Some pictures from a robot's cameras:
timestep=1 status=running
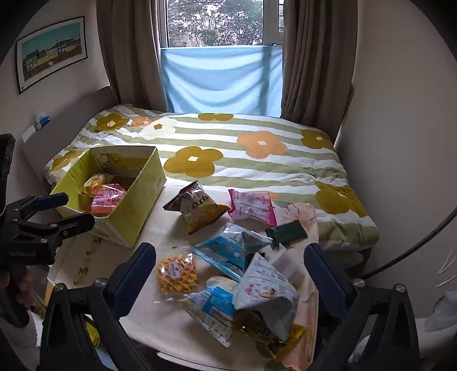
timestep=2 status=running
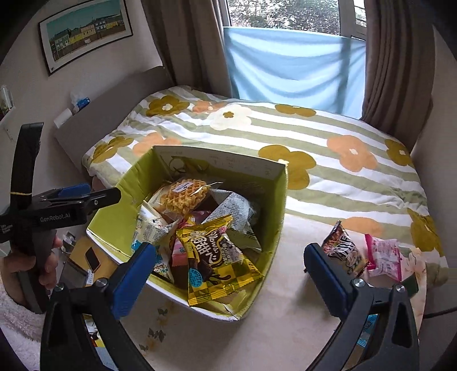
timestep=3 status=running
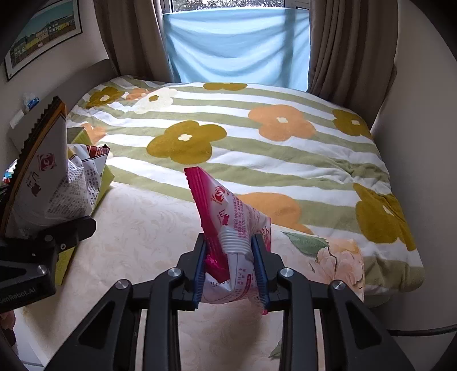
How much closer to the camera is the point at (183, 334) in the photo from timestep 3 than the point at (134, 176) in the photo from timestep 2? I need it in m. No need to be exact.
0.20 m
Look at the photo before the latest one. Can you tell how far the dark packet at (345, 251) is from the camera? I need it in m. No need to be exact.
about 0.21 m
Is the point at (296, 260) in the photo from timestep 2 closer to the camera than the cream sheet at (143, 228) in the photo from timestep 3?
no
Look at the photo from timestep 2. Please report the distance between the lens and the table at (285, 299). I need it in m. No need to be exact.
about 0.25 m
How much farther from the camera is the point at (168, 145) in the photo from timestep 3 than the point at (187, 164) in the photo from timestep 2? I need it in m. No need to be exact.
0.22 m
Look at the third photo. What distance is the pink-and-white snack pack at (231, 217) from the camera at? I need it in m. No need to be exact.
about 0.11 m
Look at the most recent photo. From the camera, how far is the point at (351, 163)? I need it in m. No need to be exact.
about 0.51 m
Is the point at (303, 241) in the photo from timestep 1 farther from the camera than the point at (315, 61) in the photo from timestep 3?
no
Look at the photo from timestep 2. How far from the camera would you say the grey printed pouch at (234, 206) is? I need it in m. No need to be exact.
about 0.29 m
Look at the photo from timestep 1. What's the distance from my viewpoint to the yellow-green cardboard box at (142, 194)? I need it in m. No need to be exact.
about 0.37 m
